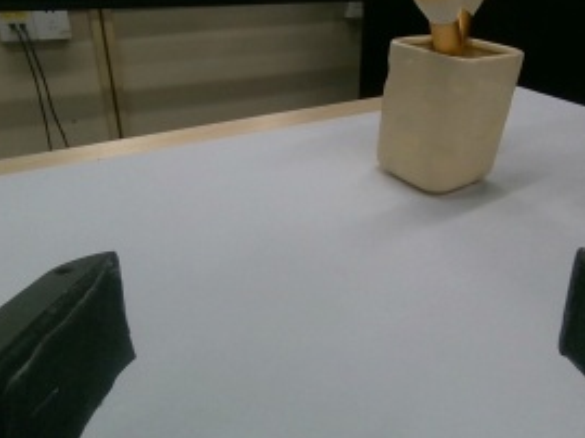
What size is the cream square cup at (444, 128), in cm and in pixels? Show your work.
Actual size ≈ 10.2 cm
Edge pixels: (435, 191), (456, 56)
Size in pixels = √((456 - 435)² + (191 - 56)²) = 137 px
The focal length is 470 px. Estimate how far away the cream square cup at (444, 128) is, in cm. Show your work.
Distance = focal length × actual size / size in pixels = 470 × 10.2 / 137 = 35.0 cm
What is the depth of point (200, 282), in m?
0.278
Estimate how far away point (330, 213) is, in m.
0.353
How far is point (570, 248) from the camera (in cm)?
32.7
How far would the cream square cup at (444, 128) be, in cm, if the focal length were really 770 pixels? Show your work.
Distance = focal length × actual size / size in pixels = 770 × 10.2 / 137 = 57.3 cm
